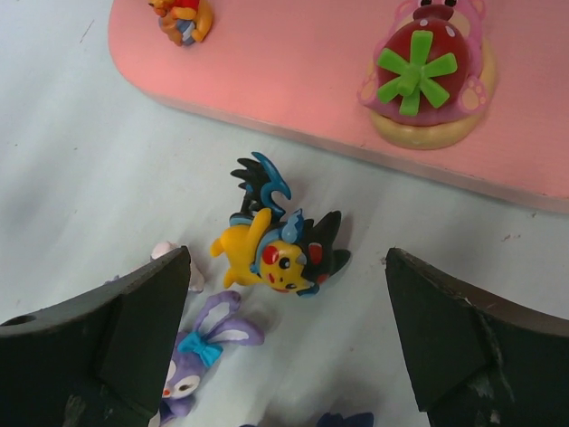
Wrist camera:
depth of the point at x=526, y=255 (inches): 6.1
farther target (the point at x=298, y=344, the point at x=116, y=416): point at x=298, y=344
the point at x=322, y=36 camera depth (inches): 7.6
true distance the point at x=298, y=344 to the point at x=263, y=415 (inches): 1.5
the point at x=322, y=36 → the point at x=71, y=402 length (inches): 7.6
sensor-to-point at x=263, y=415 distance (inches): 6.9
